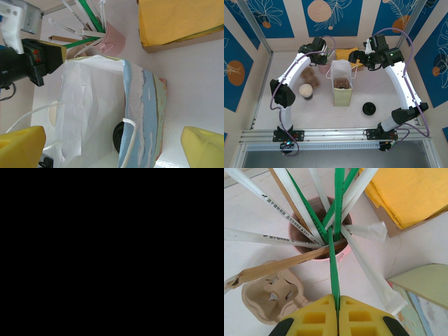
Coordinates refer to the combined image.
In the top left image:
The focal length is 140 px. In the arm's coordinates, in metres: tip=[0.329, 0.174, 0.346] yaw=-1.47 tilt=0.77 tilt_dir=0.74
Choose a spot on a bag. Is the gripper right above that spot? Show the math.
Bag: pixel (94, 116)
Spot straight below the gripper: (172, 109)
Offset right in the picture ≈ -0.139 m
Offset up in the picture ≈ -0.011 m
Picture right, in the arm's axes = (cos(yaw), sin(yaw)) = (cos(-1.47), sin(-1.47)) = (0.101, -0.995)
Picture up, in the arm's axes = (-sin(yaw), cos(yaw)) = (0.995, 0.101)
Move = offset right * picture right + offset up * picture up = -0.139 * (0.101, -0.995) + (-0.011) * (0.995, 0.101) = (-0.025, 0.137) m
Target = tip + move = (0.329, 0.174) + (-0.025, 0.137) = (0.304, 0.311) m
Distance to move = sqrt((-0.025)^2 + 0.137^2) = 0.139 m
Lined up (within 0.02 m)? 0.139 >= 0.02, so no
